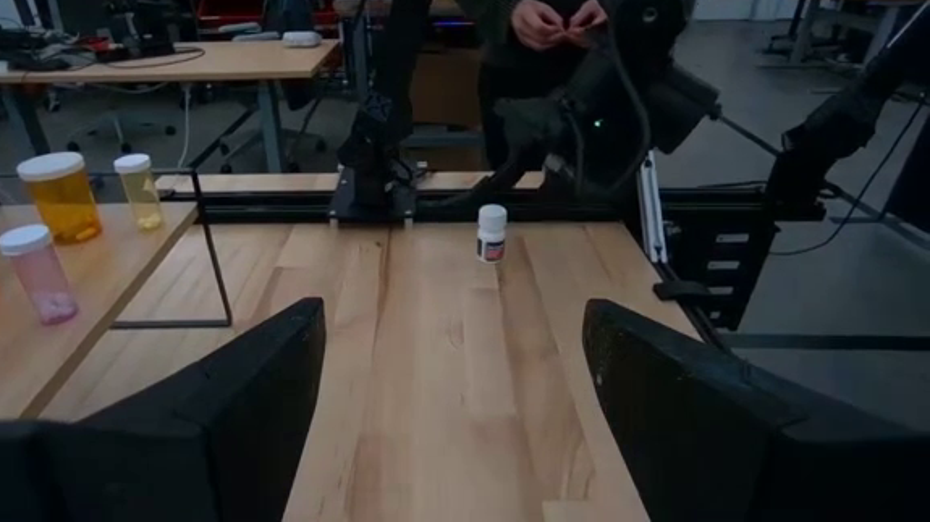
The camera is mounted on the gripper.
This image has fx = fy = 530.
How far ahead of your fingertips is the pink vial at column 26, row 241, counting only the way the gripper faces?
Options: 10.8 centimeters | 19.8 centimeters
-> 19.8 centimeters
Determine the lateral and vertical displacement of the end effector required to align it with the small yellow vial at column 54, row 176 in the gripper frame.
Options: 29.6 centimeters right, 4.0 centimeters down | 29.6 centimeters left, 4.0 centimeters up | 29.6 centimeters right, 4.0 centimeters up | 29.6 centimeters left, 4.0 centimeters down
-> 29.6 centimeters left, 4.0 centimeters down
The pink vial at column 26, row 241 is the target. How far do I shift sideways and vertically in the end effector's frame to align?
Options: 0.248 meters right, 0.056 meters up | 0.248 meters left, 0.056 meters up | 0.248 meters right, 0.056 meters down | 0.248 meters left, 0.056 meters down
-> 0.248 meters left, 0.056 meters down
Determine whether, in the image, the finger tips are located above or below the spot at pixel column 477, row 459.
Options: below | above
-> above
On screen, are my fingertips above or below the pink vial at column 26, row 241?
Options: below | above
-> below
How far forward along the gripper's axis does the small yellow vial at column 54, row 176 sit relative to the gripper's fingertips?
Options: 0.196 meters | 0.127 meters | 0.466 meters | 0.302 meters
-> 0.302 meters
